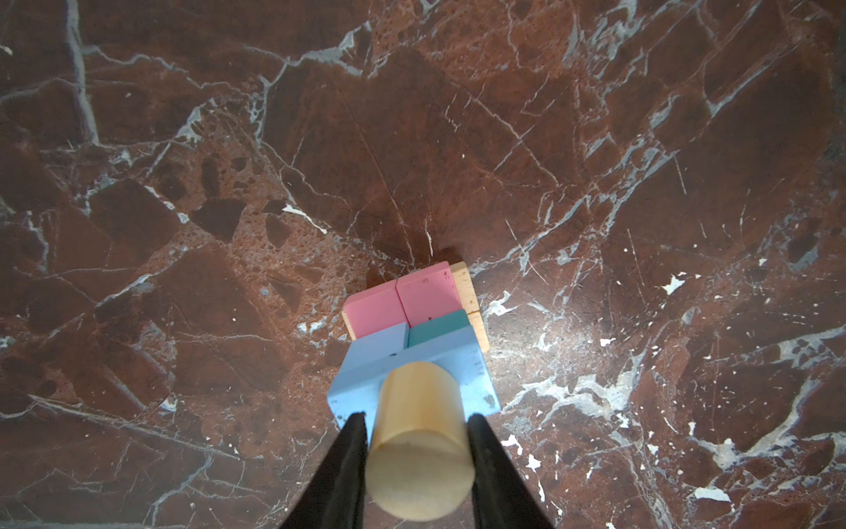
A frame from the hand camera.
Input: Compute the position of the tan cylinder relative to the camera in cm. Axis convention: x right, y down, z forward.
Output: -0.1, 5.3, 8.0
